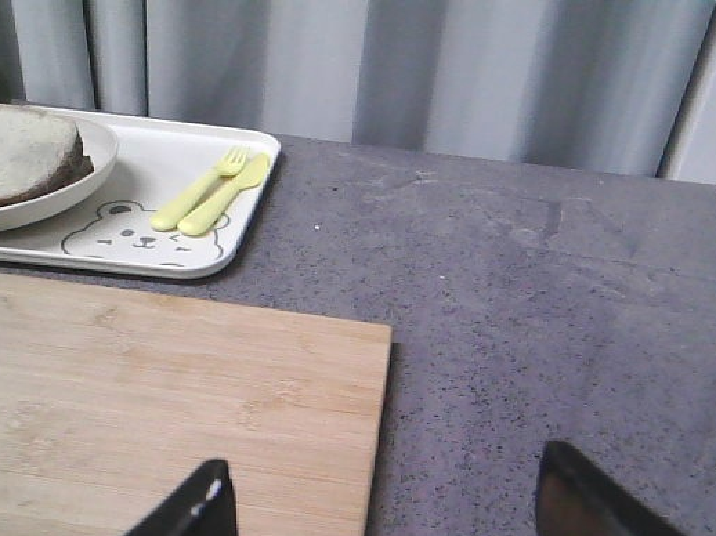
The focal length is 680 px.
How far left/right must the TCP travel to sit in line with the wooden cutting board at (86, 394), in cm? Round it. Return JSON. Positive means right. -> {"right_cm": -16}
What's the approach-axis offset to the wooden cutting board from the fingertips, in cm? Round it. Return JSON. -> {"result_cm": 22}
